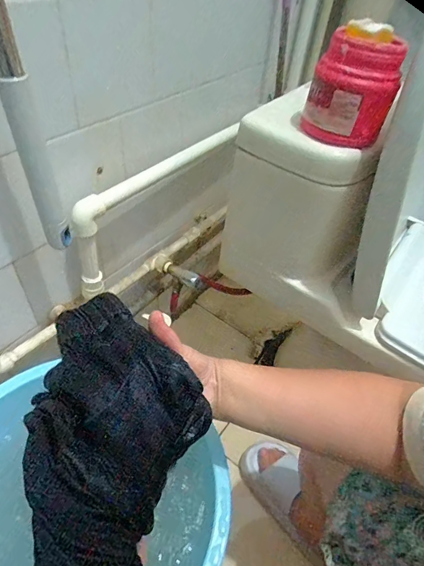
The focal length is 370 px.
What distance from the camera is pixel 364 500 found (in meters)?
0.38

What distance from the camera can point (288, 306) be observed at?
62.7 cm

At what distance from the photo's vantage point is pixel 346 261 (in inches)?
23.71

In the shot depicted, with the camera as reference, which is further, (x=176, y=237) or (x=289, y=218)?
(x=176, y=237)

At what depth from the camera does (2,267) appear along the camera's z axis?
52.6 centimetres

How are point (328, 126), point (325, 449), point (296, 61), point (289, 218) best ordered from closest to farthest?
point (325, 449), point (328, 126), point (289, 218), point (296, 61)

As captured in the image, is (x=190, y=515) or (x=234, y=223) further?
(x=234, y=223)

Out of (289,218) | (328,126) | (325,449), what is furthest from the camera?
(289,218)

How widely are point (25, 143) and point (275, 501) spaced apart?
757 mm

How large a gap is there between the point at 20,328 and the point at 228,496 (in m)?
0.41

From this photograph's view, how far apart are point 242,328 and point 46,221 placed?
697 millimetres

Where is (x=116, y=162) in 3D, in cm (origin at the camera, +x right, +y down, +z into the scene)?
(-15.2, -19.1, 58.8)

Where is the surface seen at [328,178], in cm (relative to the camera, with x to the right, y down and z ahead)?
(14.8, -13.3, 46.8)

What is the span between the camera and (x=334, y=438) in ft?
1.16

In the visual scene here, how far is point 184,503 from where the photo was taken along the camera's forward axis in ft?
1.51

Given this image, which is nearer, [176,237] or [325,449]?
[325,449]

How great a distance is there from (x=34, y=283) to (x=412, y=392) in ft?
1.76

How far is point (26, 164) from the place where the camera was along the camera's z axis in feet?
1.35

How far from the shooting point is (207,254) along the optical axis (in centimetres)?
97.7

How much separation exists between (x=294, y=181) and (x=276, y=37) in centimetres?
39.4

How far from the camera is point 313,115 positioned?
17.72 inches

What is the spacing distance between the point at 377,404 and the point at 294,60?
0.94 meters

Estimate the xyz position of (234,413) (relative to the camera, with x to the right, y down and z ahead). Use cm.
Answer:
(2.3, 13.2, 37.2)
